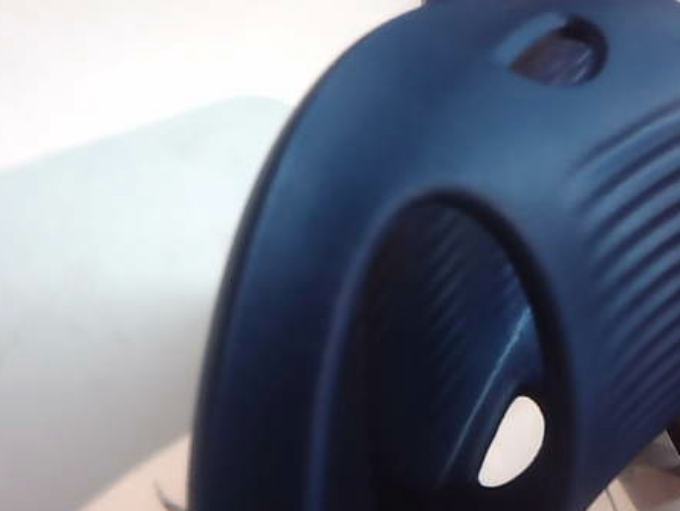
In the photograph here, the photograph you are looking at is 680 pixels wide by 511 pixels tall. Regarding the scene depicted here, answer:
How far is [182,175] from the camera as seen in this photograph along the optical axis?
33.4 centimetres

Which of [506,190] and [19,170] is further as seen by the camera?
[19,170]

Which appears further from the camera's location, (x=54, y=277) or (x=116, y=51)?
(x=116, y=51)

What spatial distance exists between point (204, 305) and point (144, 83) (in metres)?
0.114

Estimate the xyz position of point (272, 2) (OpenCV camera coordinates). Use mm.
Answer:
(-40, -148, 411)

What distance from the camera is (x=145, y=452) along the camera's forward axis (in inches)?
10.96

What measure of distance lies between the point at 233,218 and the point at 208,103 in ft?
0.208

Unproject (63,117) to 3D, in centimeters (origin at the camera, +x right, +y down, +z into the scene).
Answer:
(-12.3, -6.2, 30.8)

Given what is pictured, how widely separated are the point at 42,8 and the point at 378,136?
0.934ft

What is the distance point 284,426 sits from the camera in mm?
88

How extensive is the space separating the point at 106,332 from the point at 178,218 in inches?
2.61

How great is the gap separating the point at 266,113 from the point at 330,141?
0.294 m

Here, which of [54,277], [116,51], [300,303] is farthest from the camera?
[116,51]

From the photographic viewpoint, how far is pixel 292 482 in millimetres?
88

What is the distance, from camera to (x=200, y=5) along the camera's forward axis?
0.377 meters

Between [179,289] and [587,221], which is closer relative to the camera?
[587,221]

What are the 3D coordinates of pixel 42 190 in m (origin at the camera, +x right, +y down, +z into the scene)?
(-0.126, -0.027, 0.291)

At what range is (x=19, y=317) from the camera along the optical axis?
0.268m

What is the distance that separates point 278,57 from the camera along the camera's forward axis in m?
0.398

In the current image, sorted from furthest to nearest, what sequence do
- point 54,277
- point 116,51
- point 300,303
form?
point 116,51 > point 54,277 > point 300,303

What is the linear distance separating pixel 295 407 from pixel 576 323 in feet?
0.140

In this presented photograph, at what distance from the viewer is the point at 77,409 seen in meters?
0.269

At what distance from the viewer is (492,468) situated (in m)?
0.383
